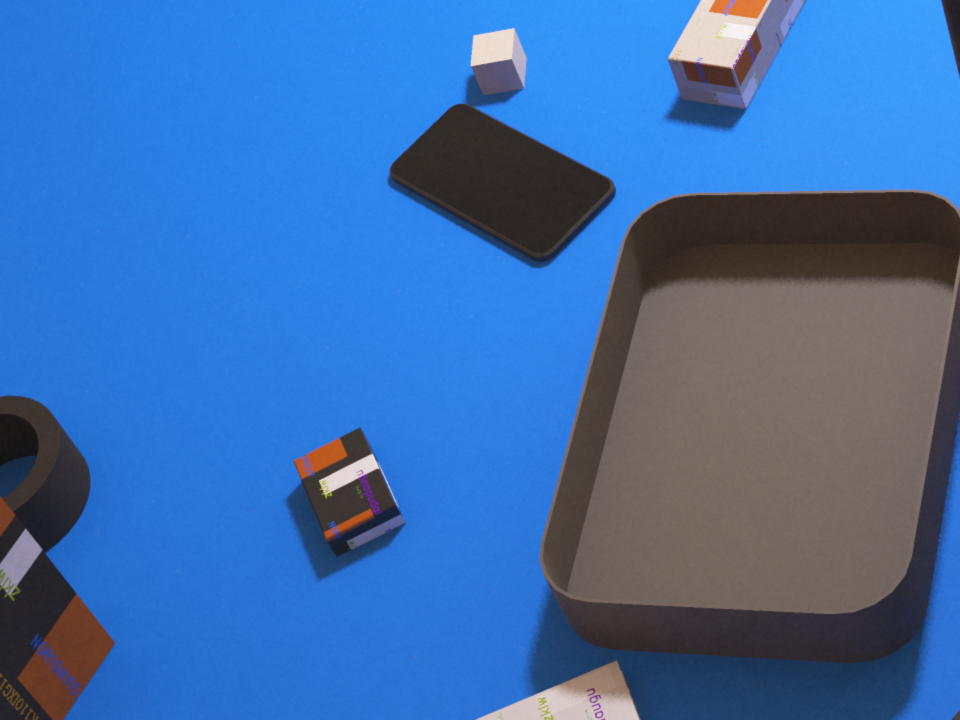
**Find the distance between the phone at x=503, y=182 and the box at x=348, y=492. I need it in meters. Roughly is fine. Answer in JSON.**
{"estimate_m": 0.3}

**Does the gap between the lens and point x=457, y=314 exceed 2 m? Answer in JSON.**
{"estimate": false}

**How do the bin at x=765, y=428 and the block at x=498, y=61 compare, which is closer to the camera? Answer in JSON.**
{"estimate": "bin"}

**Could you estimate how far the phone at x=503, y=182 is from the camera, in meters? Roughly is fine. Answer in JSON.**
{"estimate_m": 1.7}

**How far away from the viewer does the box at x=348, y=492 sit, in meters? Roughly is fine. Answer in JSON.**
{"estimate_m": 1.6}

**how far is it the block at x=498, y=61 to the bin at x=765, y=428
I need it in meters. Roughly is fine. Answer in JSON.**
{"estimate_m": 0.4}

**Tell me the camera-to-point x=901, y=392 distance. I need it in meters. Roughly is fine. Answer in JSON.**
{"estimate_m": 1.5}

